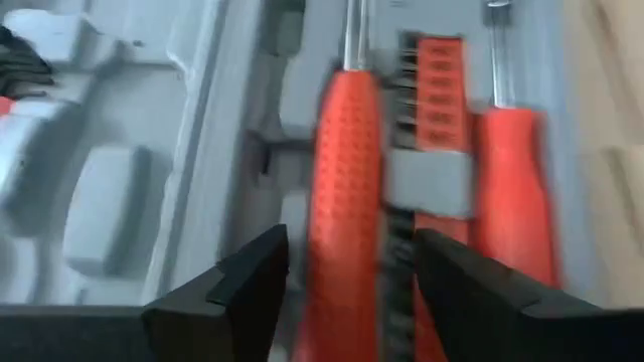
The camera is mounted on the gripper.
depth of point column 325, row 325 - 9.3 cm
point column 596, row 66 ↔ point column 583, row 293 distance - 9.3 cm
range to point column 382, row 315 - 9.8 cm
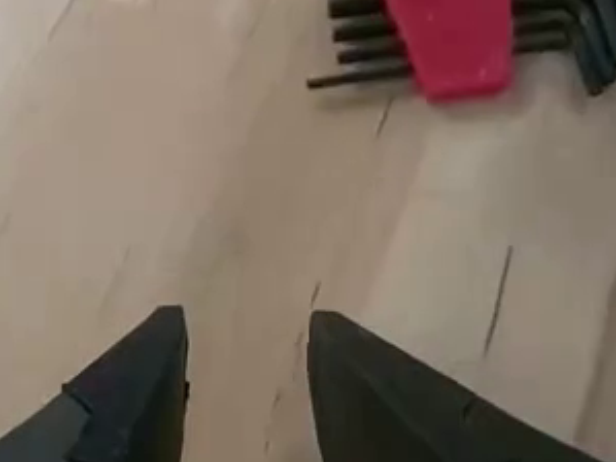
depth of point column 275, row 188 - 13.3 cm
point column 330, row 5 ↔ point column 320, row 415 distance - 8.5 cm
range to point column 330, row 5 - 14.2 cm
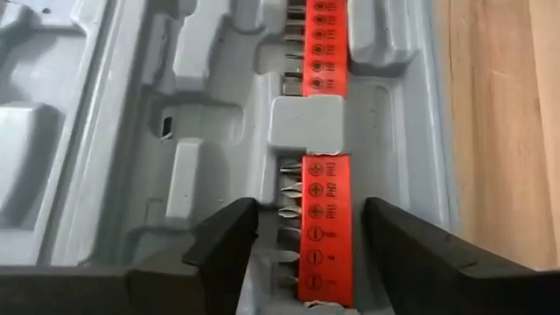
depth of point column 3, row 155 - 10.1 cm
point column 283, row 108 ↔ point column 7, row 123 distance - 10.3 cm
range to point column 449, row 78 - 11.8 cm
